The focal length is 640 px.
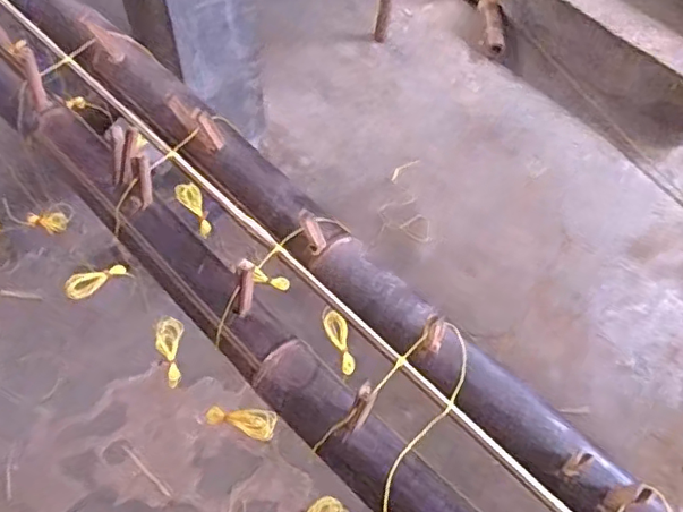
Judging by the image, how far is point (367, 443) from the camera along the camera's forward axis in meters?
0.526

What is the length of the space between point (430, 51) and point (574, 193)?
672 mm

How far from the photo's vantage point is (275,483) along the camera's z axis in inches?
53.56

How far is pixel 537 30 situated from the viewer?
1970 millimetres

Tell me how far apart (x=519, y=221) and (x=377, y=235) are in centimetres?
40.0

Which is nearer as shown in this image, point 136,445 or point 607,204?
point 136,445

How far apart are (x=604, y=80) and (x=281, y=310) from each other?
1.268 meters

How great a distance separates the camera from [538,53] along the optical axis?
199.4 centimetres

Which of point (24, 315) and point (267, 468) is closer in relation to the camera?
point (267, 468)

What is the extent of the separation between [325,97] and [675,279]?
1.062m

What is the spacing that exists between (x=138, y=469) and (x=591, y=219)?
50.03 inches

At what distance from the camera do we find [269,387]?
55.6 cm

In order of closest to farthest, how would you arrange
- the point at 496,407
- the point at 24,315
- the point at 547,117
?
the point at 496,407 < the point at 24,315 < the point at 547,117

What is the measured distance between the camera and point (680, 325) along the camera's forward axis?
1.553 m

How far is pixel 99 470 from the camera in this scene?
53.60 inches

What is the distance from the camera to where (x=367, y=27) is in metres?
2.178

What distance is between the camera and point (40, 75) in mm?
670

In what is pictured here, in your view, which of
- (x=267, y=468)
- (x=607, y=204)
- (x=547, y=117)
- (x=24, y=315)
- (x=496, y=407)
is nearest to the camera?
(x=496, y=407)

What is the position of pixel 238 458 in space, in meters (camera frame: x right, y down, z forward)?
(-0.217, 0.427, 1.362)

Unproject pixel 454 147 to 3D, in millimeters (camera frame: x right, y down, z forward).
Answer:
(330, -315, 1861)

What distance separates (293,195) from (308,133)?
1.199m

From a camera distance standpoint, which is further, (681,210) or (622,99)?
(622,99)

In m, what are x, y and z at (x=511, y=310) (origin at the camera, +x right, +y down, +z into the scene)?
(0.419, 0.135, 1.575)
